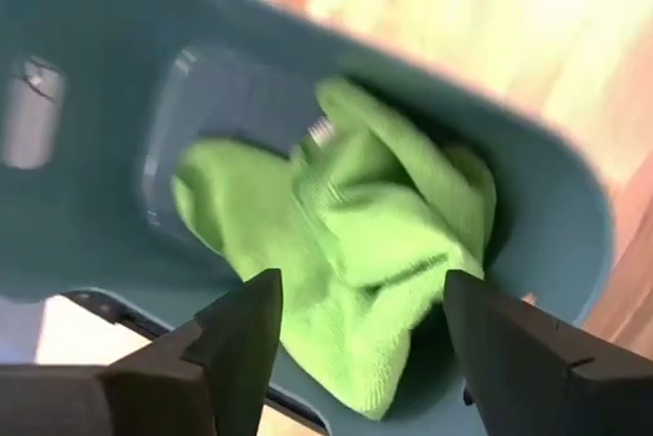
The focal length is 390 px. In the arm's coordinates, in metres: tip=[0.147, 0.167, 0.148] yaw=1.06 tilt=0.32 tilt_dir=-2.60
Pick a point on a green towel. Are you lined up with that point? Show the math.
Green towel: at (382, 242)
Spot straight below the gripper: (399, 233)
Offset right in the image ≈ -0.008 m
Offset up in the image ≈ -0.006 m
Image right, in the arm's axes = (cos(yaw), sin(yaw)) = (cos(1.06), sin(1.06)) = (0.489, 0.872)
Image up, in the arm's axes = (-sin(yaw), cos(yaw)) = (-0.872, 0.489)
Move = offset right · image right + offset up · image up = -0.008 · (0.489, 0.872) + (-0.006) · (-0.872, 0.489) = (0.001, -0.010) m
Target = tip + move = (0.147, 0.167) + (0.001, -0.010) = (0.148, 0.157) m
Length of the move = √(0.001² + (-0.010)²) = 0.010 m
Lined up (within 0.02 m)? 0.010 < 0.02, so yes
